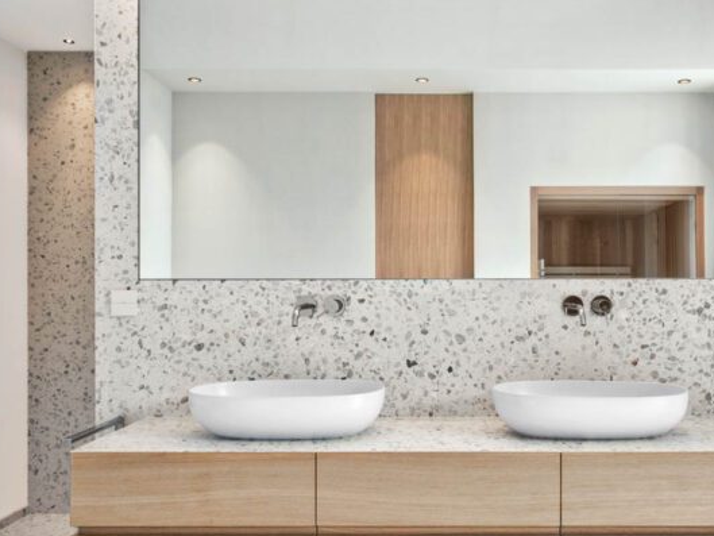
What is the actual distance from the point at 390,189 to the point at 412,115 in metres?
0.30

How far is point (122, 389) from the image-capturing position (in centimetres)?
362

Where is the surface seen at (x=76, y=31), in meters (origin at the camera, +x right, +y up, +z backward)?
(-1.44, 1.22, -4.83)

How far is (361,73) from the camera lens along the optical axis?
3561mm

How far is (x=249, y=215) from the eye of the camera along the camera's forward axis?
11.9 feet

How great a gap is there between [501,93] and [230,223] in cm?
119

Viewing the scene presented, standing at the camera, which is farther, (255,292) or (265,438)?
(255,292)

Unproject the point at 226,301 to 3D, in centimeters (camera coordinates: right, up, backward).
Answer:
(-51, -13, -362)

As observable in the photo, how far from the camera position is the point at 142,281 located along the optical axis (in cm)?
362

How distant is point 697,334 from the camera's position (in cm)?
342

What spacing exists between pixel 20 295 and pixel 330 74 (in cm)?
253

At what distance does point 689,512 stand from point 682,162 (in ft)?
4.53

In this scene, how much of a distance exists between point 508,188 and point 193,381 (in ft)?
4.73

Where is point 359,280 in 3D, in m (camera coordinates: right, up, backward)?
(0.01, -0.05, -3.56)

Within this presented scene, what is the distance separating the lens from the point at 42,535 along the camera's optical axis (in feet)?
15.7

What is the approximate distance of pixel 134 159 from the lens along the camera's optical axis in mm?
3631

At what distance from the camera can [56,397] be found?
5229mm

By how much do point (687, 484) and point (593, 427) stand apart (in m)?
0.34

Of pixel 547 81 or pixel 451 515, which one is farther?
pixel 547 81

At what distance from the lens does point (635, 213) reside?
11.3 feet

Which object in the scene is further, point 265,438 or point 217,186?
point 217,186
